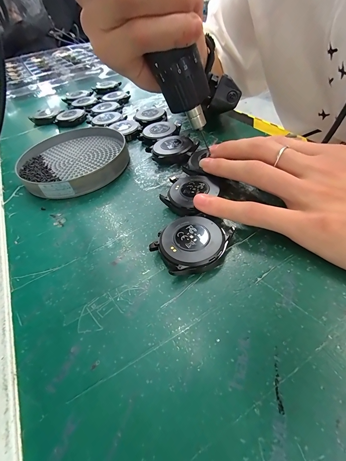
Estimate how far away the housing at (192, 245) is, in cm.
15.4
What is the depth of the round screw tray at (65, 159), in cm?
24.5
